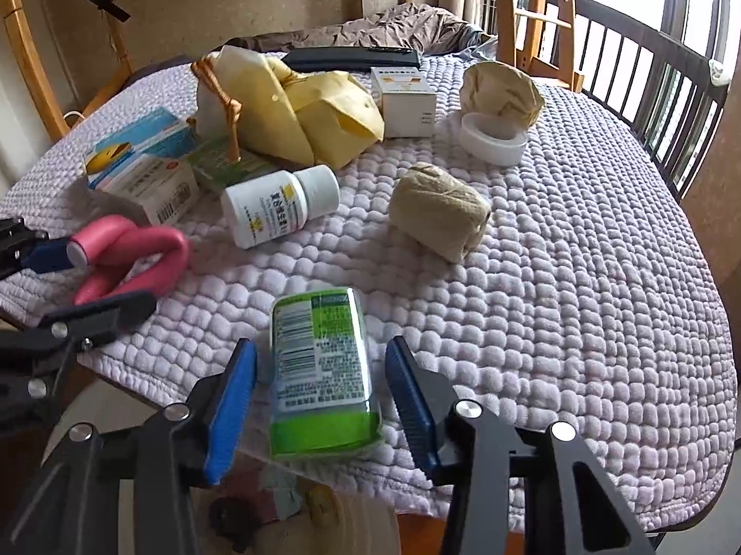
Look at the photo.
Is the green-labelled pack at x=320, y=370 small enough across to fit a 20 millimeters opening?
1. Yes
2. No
2
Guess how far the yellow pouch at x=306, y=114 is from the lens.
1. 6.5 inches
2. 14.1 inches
1
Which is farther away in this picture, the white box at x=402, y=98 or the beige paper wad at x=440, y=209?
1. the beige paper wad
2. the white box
2
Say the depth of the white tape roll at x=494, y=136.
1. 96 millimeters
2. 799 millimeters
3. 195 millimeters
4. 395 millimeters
3
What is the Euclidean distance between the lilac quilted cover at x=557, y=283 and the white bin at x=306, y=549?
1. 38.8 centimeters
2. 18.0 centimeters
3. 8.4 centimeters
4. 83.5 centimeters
1
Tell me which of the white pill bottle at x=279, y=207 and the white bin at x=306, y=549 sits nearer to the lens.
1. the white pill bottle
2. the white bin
1
